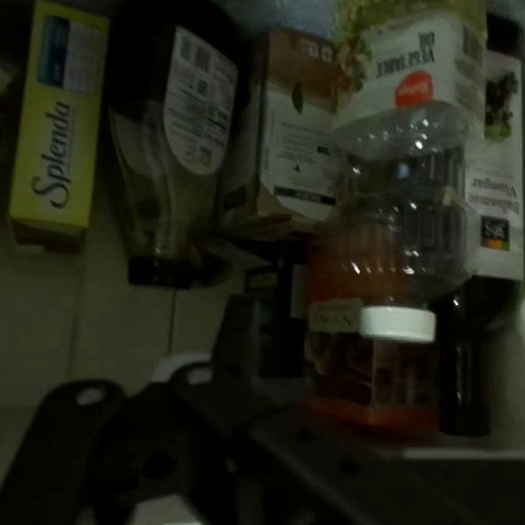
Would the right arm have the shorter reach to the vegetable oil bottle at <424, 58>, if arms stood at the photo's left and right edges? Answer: yes
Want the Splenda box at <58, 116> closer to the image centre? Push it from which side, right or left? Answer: left
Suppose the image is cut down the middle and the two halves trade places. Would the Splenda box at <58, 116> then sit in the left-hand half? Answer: no
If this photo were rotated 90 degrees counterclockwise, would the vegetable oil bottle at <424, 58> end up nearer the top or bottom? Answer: top
